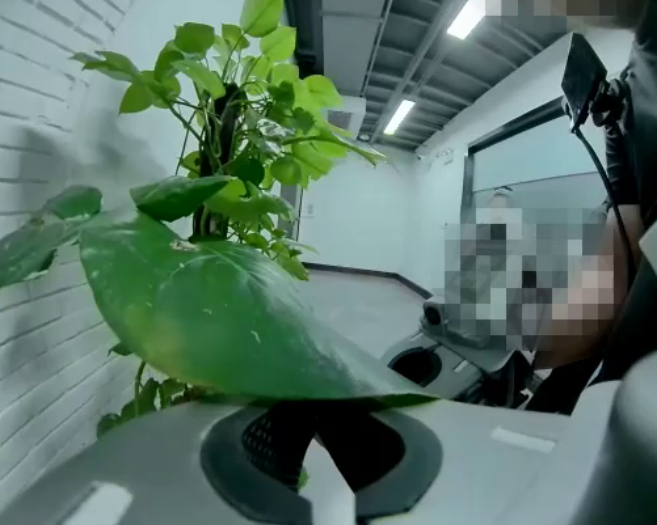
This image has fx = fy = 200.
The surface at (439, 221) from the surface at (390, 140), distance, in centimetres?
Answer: Approximately 228.9cm.
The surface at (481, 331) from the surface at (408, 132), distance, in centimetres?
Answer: Approximately 475.0cm.
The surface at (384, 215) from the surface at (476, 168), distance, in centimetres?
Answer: Approximately 204.2cm.
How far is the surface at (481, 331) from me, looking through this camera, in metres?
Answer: Approximately 0.127m.
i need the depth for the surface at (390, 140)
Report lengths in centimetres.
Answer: Approximately 406.7cm.
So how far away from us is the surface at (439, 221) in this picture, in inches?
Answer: Approximately 124.5in.
